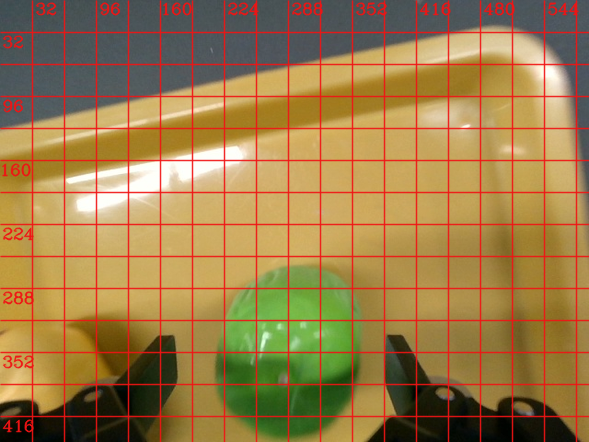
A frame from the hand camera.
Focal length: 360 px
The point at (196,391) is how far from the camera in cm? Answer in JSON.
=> {"answer_cm": 21.6}
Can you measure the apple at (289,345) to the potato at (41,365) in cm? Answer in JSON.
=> {"answer_cm": 12.4}
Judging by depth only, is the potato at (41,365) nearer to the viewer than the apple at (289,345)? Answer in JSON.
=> {"answer": false}
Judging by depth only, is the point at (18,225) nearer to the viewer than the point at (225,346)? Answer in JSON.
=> {"answer": false}
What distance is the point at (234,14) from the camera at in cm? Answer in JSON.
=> {"answer_cm": 20.5}
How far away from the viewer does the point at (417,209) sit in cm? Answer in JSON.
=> {"answer_cm": 20.3}
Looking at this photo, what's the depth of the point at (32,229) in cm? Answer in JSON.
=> {"answer_cm": 21.8}
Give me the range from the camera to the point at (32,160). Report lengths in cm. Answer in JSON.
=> {"answer_cm": 19.7}
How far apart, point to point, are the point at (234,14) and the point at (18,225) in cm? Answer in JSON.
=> {"answer_cm": 18.1}
